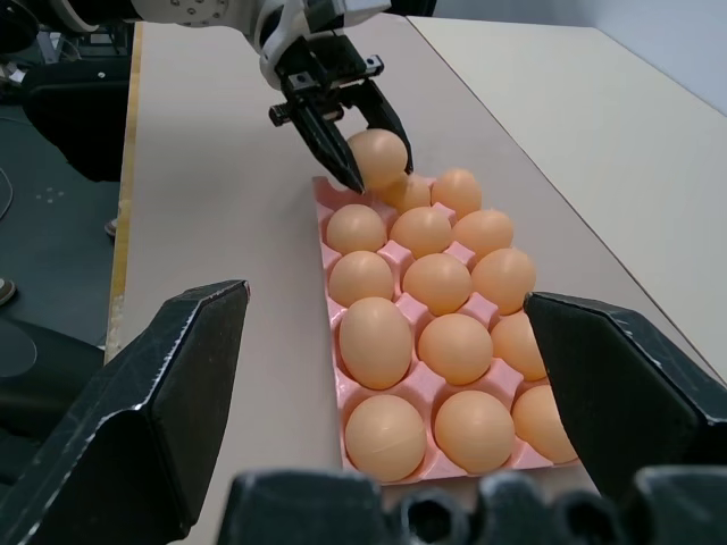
Along the viewing direction, how far away is the pink egg carton near [422, 388] in inches? Just the number. 9.1
Along the viewing direction, how far away is point [470, 223] in inches? Just the number. 12.5
Along the viewing direction, how far away is point [581, 194] in inches? Just the number. 17.3
Along the viewing direction, how far away is point [227, 382] in inches? Just the number. 3.4
Along the viewing direction, how far away is point [679, 316] in inches? Just the number. 13.5
Along the viewing direction, how far away is point [143, 111] in inches? Just the number. 16.9
Is point [694, 253] located more distant from the camera compared to point [544, 458]? yes
